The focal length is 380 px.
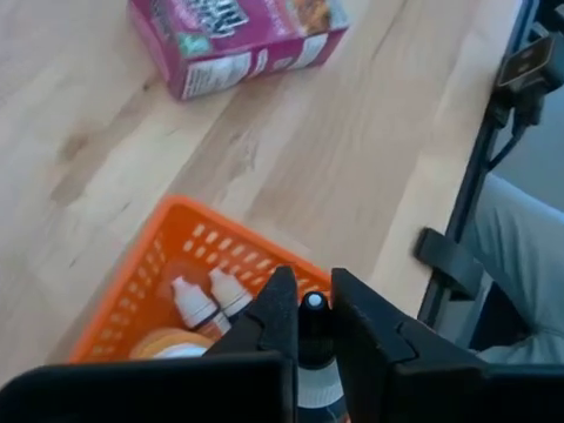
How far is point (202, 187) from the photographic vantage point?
22.6 centimetres

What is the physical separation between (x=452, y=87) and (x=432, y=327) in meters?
0.199

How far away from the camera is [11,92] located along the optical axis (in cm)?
20.2

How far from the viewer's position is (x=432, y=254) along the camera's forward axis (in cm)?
26.5

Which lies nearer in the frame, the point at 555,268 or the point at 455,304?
the point at 455,304

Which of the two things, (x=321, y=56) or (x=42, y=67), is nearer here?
(x=42, y=67)

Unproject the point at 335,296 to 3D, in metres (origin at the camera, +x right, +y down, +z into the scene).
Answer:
(0.013, 0.020, 0.090)

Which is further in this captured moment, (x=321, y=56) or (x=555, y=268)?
(x=555, y=268)

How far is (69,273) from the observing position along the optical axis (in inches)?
7.52

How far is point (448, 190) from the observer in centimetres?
29.3

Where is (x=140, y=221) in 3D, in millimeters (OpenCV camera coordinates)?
(-78, 6, 209)

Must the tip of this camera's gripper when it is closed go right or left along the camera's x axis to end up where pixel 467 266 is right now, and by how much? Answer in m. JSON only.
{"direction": "right", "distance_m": 0.122}

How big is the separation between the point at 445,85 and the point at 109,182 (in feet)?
0.897

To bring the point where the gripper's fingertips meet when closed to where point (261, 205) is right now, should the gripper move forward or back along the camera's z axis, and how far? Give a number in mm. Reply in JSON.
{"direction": "forward", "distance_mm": 127}

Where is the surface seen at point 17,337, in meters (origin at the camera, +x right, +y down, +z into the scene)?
(-0.125, 0.060, 0.177)

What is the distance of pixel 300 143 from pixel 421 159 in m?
0.100

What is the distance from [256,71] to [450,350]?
0.213m

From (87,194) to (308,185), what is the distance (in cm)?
13.1

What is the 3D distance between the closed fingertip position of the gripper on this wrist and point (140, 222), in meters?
0.133

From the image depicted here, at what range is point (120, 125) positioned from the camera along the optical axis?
0.218 meters

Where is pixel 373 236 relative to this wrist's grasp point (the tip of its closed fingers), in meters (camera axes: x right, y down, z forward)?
(0.052, -0.003, 0.149)

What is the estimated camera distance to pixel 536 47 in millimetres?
321

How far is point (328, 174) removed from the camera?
25.8cm

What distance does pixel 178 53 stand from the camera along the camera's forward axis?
20.4cm

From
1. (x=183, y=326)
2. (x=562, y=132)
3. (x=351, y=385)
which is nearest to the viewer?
(x=351, y=385)

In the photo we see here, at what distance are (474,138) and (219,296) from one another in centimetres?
25.1

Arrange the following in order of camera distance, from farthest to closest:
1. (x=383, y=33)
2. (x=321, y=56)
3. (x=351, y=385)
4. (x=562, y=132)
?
(x=562, y=132), (x=383, y=33), (x=321, y=56), (x=351, y=385)
